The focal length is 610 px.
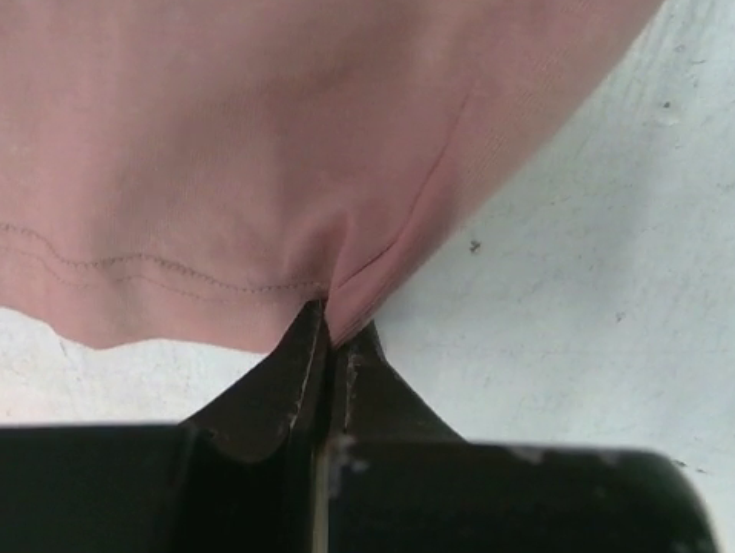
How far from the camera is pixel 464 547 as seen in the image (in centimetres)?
3.1

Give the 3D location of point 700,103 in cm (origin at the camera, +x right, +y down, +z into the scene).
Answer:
(6.3, -3.3, 11.3)

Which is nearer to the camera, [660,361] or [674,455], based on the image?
[660,361]

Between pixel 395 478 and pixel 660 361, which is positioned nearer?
pixel 395 478

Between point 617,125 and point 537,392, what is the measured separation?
0.256ft

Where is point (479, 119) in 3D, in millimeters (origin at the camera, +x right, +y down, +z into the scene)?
(22, -31, 117)

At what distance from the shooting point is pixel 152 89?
0.401 ft

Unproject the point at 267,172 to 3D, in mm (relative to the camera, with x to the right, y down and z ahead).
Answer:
(-22, -23, 131)

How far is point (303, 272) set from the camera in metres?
0.14

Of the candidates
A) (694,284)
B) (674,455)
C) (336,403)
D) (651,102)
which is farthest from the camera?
(674,455)

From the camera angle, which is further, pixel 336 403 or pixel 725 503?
pixel 725 503

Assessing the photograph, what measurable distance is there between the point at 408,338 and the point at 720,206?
0.08m

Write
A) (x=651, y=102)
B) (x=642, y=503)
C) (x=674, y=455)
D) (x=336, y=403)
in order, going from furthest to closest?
(x=674, y=455), (x=651, y=102), (x=336, y=403), (x=642, y=503)

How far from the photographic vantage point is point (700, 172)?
4.78 inches

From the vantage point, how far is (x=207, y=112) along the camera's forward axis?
124mm

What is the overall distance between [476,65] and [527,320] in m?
0.07

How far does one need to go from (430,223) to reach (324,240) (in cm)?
2.5

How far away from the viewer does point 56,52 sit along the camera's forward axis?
4.77 inches

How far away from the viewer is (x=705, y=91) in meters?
0.11

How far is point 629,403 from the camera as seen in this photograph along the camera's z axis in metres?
0.16

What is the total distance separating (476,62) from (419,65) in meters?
0.01

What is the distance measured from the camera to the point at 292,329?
12.3 centimetres

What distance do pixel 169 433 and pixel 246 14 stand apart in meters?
0.10
